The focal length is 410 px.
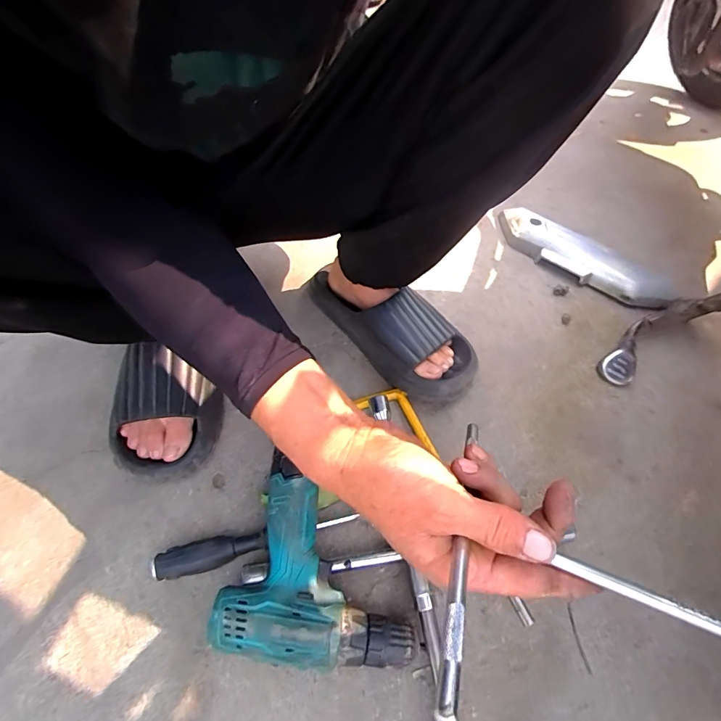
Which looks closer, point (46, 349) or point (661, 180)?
point (46, 349)

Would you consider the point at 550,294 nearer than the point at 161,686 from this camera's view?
No

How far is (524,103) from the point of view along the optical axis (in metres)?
0.288

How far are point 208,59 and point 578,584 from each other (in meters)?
0.348

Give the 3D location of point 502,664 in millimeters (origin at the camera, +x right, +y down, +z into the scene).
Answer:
(132, 284, 382)

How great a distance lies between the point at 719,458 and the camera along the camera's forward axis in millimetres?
512

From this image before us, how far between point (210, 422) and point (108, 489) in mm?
131

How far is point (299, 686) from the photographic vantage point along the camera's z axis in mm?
370

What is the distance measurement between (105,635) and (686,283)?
0.914 metres

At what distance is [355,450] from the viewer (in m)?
0.243

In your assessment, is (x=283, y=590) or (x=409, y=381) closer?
(x=283, y=590)

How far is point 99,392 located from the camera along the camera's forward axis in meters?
0.533

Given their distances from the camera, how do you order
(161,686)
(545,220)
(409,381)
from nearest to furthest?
(161,686) → (409,381) → (545,220)

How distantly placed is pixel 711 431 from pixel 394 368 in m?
0.420

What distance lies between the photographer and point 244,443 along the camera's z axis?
49.8 cm

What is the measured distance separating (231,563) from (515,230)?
0.672 m

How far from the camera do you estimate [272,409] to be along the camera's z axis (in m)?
0.258

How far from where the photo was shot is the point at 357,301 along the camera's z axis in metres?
0.565

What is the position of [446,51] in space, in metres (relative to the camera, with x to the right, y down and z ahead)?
(0.060, -0.217, 0.287)

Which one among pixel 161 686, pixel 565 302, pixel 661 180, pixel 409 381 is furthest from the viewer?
pixel 661 180

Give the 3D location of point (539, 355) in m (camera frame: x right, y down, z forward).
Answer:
(0.260, -0.008, 0.595)

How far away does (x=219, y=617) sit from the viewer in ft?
1.144

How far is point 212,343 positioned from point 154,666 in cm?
31.9
